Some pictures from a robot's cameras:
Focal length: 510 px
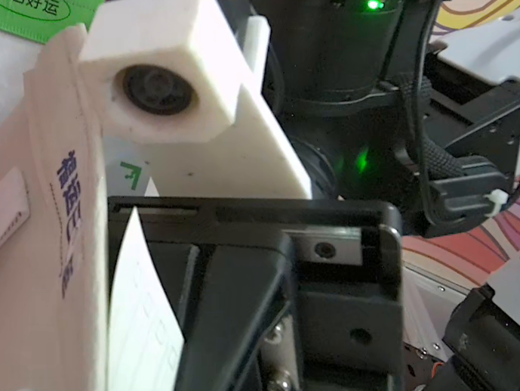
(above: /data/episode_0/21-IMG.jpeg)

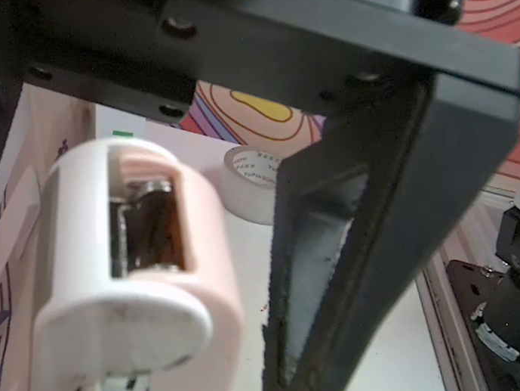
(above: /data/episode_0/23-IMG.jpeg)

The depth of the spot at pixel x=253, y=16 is 108mm.
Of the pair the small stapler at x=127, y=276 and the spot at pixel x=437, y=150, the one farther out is the spot at pixel x=437, y=150.
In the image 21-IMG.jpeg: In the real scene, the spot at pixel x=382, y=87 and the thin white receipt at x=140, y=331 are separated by 161mm, point to point.
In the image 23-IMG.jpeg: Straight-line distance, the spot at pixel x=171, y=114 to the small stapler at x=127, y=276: 62mm.
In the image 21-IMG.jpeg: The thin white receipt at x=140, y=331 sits 117mm from the camera.
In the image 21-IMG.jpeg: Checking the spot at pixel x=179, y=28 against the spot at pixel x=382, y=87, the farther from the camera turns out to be the spot at pixel x=382, y=87.
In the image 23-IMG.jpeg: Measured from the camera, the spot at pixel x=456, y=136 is 123mm away.
